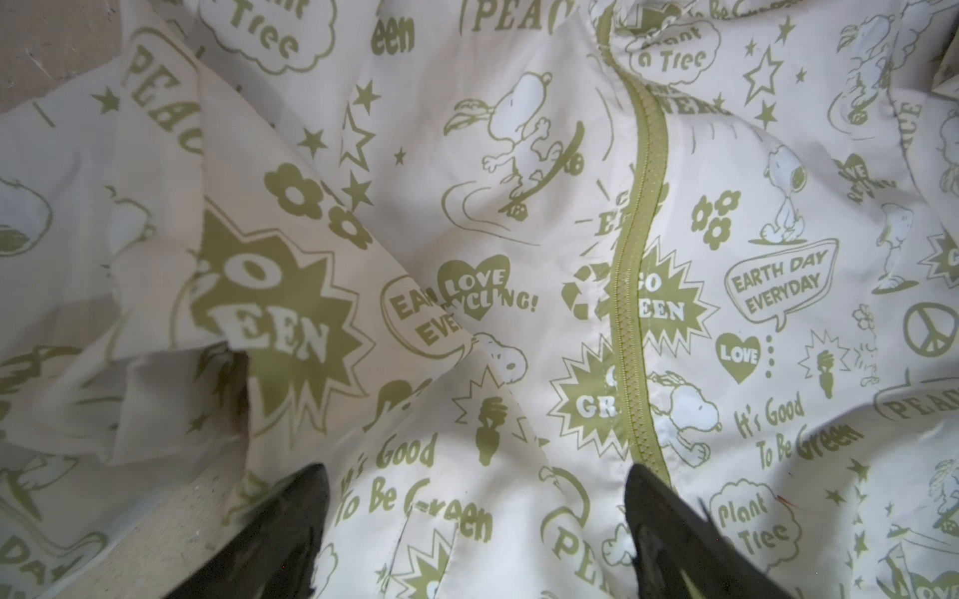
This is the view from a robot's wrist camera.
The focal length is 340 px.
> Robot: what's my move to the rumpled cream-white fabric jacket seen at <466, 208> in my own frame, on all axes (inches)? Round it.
left: 0, then up: 2, then forward: 4
